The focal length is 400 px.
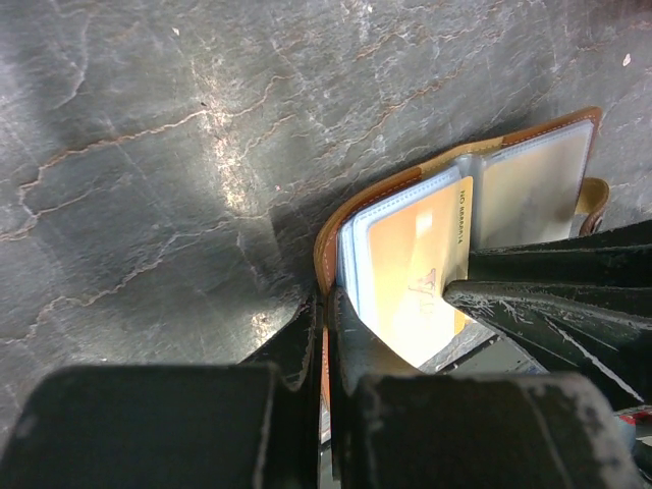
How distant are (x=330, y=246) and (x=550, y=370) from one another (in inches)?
4.53

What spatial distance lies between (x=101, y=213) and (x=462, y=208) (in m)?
0.128

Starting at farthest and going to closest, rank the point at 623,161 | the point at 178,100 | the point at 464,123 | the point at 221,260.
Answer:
1. the point at 623,161
2. the point at 464,123
3. the point at 221,260
4. the point at 178,100

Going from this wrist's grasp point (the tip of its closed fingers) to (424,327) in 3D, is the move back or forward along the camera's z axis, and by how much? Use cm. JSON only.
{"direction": "forward", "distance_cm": 3.1}

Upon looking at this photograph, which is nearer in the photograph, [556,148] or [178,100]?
[178,100]

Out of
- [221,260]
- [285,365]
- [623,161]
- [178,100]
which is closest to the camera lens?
[285,365]

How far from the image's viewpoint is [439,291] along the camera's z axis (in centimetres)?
17.6

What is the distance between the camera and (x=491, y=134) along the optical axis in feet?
0.569

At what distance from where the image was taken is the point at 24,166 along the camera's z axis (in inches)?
3.51

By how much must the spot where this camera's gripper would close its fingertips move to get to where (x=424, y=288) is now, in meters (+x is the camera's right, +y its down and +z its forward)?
(0.041, -0.001, 0.020)

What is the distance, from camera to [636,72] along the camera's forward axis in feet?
0.725

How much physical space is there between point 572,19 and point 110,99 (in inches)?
7.41

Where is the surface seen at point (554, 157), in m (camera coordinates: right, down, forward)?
(0.103, -0.041, 0.183)

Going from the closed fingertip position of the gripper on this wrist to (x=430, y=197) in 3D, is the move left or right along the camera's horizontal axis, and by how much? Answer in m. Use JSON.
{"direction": "right", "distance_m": 0.039}

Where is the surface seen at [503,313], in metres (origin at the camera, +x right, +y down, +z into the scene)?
(0.072, 0.028, 0.166)

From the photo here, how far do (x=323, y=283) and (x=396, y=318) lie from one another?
0.142 ft

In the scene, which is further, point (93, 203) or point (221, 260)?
point (221, 260)

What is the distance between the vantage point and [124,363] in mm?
121

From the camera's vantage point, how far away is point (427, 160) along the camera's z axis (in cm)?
15.8

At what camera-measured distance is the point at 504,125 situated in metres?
0.176

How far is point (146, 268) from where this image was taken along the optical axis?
0.372 feet

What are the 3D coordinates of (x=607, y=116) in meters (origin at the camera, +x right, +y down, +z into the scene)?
(0.155, -0.073, 0.223)

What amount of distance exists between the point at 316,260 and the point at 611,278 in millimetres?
115

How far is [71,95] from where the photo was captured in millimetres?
89

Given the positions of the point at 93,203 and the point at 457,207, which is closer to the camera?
the point at 93,203

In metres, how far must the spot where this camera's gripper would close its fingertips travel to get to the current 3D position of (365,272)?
0.018

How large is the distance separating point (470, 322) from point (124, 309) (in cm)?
17.4
